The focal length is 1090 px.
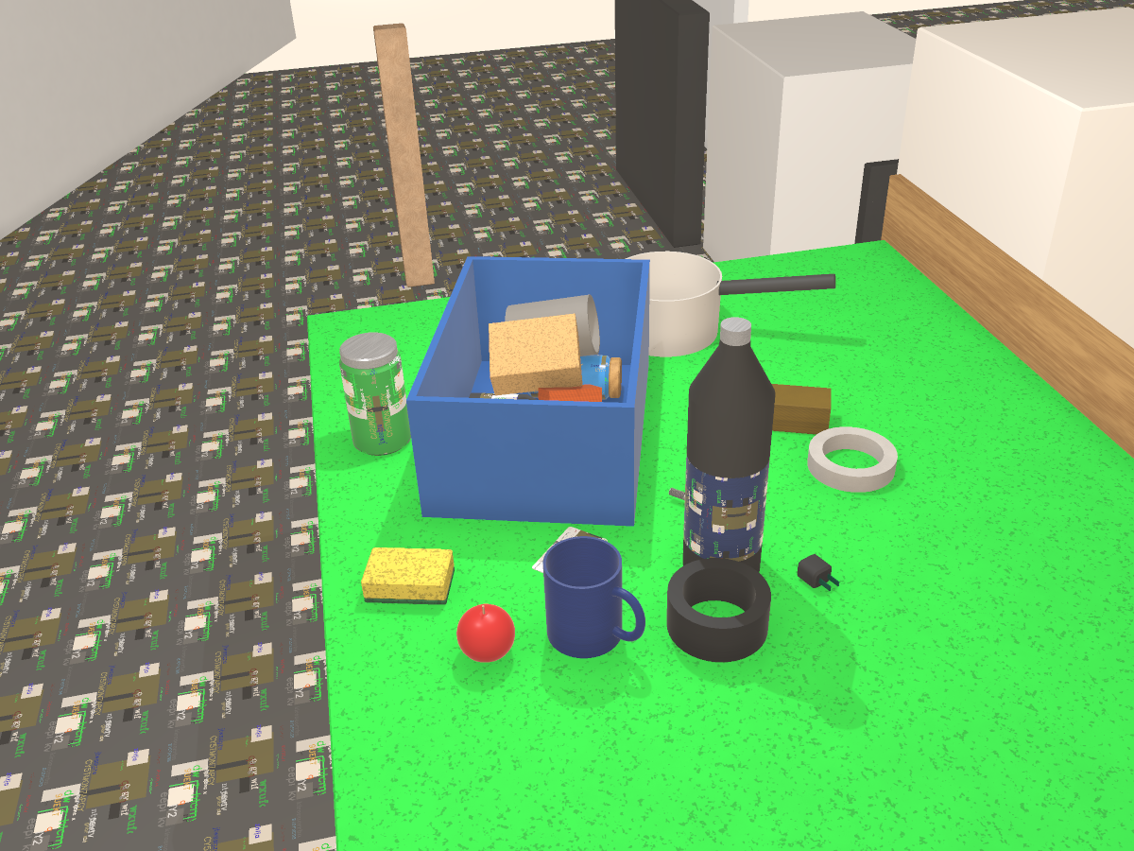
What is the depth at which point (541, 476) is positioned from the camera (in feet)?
4.189

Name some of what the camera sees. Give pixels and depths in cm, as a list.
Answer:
- charger (816, 572): 119.0 cm
- bottle (728, 452): 110.3 cm

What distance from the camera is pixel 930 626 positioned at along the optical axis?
115.0 cm

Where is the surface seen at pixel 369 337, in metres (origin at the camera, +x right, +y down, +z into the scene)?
(-0.256, -0.114, 1.406)

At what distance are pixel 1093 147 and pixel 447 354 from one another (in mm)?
1156

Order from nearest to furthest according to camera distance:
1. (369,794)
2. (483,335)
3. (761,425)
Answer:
(369,794), (761,425), (483,335)

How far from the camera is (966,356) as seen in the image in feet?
5.269

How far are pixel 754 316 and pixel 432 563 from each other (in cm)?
75.8

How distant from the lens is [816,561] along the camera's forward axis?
1.204 metres

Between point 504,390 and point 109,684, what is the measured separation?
114.1cm

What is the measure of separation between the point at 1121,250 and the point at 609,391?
1.045 metres

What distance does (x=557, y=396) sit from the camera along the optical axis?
133.5cm

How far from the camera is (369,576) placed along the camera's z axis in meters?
1.198

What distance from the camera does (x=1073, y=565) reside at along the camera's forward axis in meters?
1.221

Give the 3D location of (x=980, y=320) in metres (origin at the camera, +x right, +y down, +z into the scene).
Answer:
(0.640, -0.163, 1.682)

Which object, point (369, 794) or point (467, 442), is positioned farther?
point (467, 442)

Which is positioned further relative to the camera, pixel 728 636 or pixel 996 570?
pixel 996 570

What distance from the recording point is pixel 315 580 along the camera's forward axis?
2.240m
